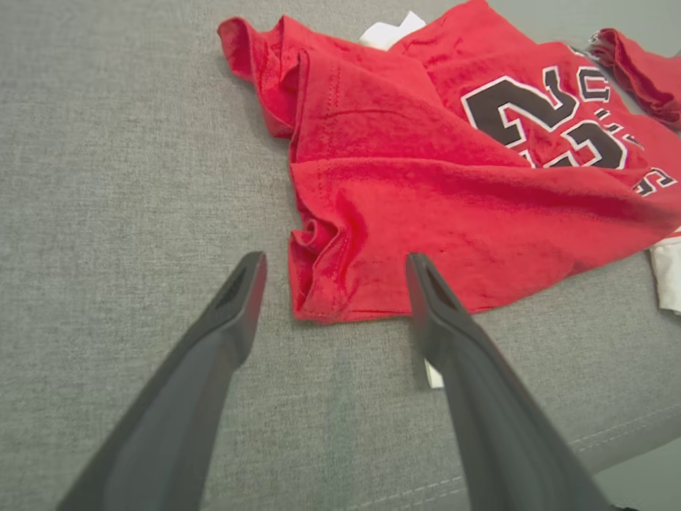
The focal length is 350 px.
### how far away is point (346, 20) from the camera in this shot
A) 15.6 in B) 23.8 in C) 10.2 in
C

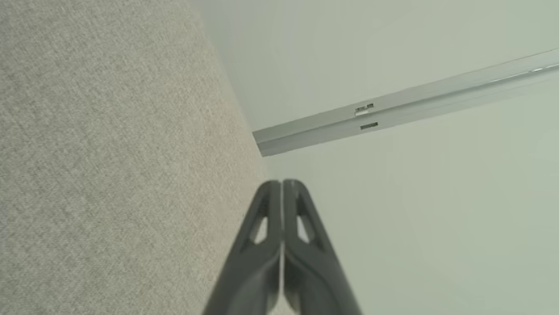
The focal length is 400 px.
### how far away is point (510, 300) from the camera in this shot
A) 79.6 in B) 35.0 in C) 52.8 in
B

